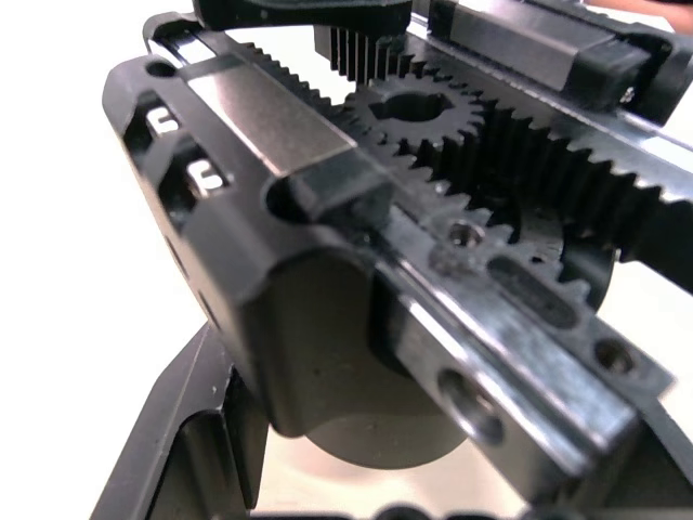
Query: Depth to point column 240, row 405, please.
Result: 69 mm
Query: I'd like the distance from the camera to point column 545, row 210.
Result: 67 mm
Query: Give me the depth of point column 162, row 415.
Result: 61 mm
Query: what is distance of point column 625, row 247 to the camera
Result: 63 mm
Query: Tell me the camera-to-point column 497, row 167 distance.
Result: 70 mm
